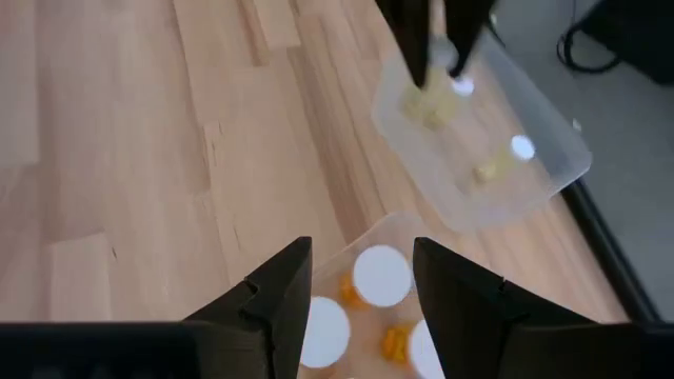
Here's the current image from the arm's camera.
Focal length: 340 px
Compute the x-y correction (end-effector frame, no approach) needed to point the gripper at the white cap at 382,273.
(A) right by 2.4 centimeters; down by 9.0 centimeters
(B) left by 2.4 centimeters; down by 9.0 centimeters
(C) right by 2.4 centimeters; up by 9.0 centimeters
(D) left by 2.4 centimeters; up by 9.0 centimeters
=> A
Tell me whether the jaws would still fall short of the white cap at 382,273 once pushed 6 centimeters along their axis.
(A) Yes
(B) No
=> A
